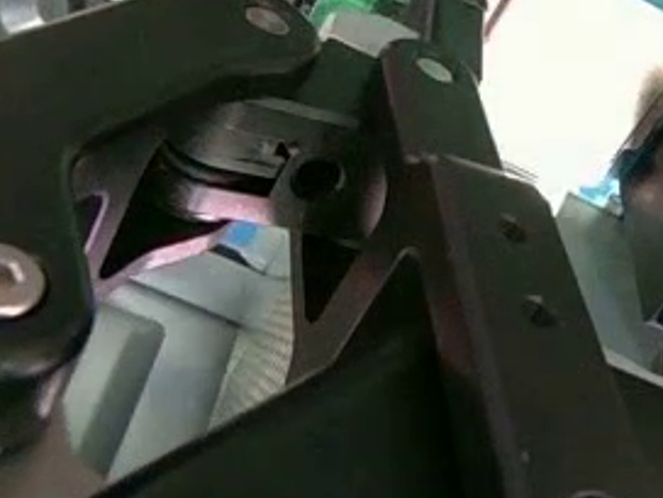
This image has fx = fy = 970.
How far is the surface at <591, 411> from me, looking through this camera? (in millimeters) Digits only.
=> 72
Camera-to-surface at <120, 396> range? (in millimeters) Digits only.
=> 294
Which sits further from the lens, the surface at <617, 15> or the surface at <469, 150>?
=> surface at <617, 15>
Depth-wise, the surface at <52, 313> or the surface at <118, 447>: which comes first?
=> surface at <52, 313>
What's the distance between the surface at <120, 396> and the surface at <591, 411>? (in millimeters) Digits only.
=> 237
